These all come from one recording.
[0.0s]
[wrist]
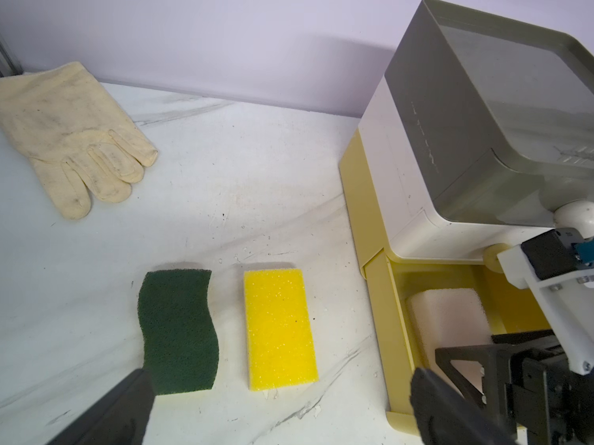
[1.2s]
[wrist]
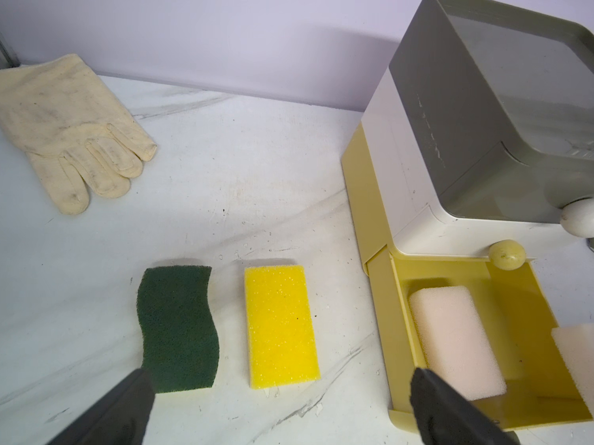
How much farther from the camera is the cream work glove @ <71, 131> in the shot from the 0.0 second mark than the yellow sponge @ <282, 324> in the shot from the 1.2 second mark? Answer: 2.9 in
